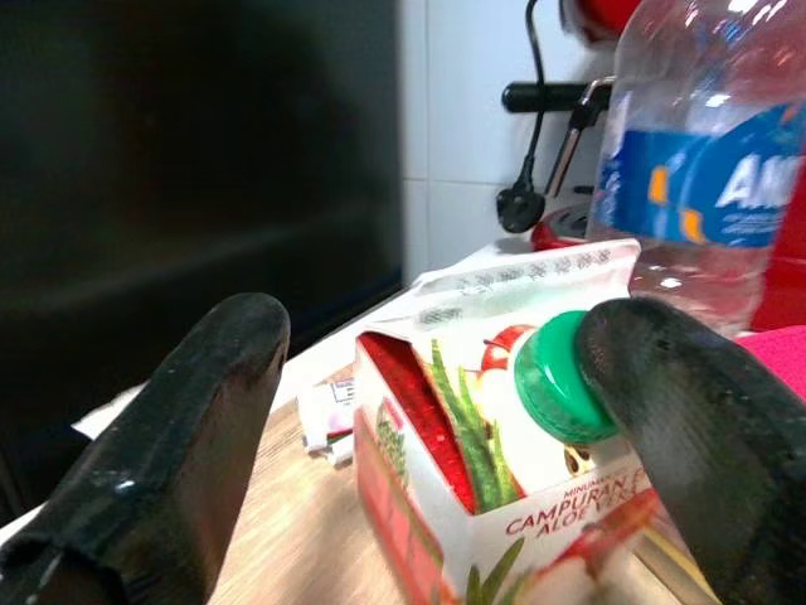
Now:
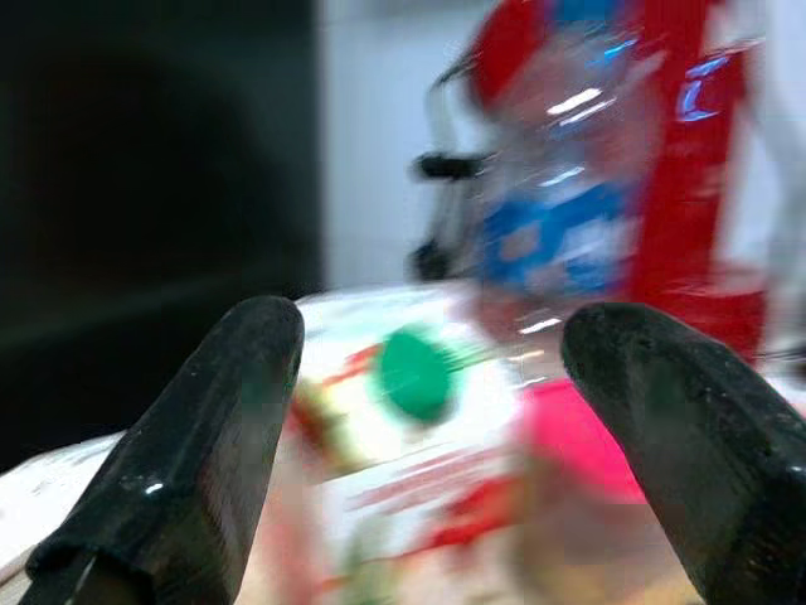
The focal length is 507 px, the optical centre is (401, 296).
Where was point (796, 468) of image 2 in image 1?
on the gripper
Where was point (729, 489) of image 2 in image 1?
on the gripper
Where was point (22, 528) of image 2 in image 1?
hidden
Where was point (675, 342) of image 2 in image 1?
on the gripper
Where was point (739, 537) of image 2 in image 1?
on the gripper
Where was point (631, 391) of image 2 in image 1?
on the gripper
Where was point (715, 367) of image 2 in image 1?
on the gripper
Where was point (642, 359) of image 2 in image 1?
on the gripper
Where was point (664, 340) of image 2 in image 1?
on the gripper
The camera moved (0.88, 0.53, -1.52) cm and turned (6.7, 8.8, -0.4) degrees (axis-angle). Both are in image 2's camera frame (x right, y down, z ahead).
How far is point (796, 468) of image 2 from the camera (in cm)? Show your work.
Match in image 1: it moves with the camera, so can't triangulate
Depth by eye ~ 5.5 cm
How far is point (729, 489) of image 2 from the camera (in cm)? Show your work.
Match in image 1: it moves with the camera, so can't triangulate
Depth by eye ~ 6.1 cm
